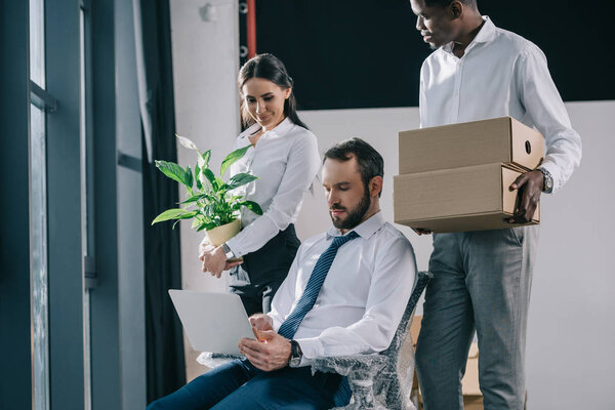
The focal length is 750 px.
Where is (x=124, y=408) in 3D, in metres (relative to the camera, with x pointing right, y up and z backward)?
(-1.00, -1.12, -4.12)

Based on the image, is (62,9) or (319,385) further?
(62,9)

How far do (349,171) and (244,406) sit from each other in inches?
30.8

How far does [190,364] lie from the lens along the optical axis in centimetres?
440

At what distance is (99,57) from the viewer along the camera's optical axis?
149 inches

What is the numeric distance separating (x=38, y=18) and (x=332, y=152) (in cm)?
180

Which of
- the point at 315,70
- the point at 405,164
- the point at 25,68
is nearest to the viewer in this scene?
the point at 405,164

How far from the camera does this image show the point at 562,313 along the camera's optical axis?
4.51 meters

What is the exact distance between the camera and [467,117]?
86.2 inches

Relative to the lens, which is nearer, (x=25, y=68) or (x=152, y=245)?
(x=25, y=68)

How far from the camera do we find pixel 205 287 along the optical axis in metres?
4.46

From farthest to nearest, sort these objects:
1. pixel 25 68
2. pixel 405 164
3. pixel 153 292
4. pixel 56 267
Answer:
1. pixel 153 292
2. pixel 56 267
3. pixel 25 68
4. pixel 405 164

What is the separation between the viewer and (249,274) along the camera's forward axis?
2.68 m

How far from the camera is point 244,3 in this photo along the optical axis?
4.75 m

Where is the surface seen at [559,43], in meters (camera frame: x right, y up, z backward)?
(1.58, 1.01, -4.72)

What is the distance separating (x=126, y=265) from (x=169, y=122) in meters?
0.83

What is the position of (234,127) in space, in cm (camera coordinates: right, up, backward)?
(-44, 47, -456)

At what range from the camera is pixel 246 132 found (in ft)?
9.55

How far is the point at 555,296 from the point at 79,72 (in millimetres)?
2987

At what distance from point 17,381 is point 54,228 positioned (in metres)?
0.94

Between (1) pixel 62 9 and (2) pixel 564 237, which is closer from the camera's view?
(1) pixel 62 9

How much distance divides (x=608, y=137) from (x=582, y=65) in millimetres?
505

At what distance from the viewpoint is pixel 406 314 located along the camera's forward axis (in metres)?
2.16
